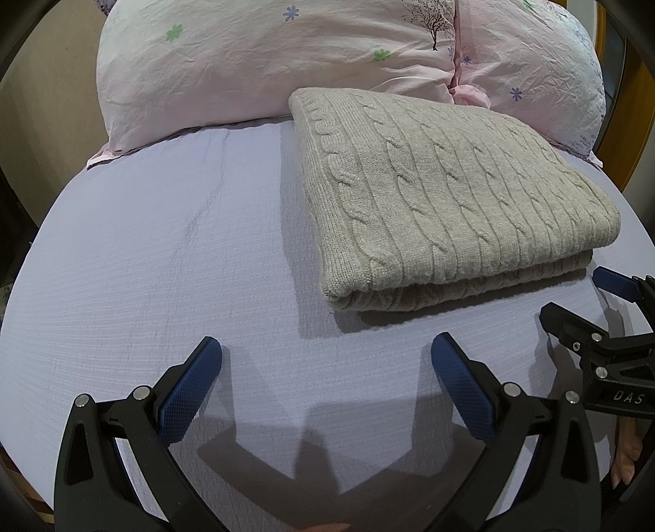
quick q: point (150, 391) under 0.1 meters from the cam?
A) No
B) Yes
B
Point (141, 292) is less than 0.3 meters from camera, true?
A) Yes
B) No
A
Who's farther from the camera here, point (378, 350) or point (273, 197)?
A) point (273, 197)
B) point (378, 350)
A
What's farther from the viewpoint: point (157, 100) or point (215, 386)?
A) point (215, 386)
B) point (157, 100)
B
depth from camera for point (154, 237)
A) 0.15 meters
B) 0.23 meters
A
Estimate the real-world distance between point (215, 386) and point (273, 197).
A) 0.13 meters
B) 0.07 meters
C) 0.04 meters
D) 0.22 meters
A
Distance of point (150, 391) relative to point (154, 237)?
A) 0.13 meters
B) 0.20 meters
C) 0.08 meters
A
